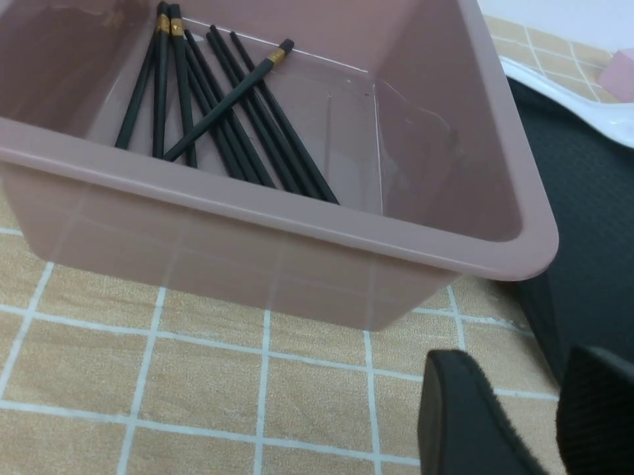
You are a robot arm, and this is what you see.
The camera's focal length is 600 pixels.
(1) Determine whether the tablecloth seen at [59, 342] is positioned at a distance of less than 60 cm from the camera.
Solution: Yep
